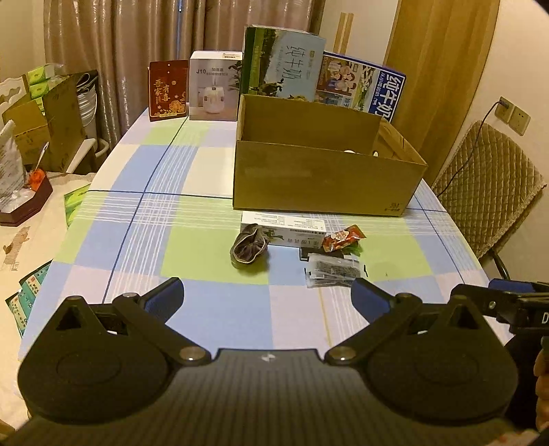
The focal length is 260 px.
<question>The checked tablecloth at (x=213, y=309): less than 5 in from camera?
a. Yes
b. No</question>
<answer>b.</answer>
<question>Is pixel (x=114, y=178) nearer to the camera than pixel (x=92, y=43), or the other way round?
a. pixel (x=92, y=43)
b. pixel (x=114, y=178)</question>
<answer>b.</answer>
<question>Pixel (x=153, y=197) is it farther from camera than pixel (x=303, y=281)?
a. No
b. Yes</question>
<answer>b.</answer>
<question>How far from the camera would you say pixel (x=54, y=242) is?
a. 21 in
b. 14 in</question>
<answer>a.</answer>
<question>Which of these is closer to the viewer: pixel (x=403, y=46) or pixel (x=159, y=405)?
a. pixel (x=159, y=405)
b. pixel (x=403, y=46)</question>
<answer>a.</answer>
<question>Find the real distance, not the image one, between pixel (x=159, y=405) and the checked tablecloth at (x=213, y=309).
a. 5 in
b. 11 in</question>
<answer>b.</answer>
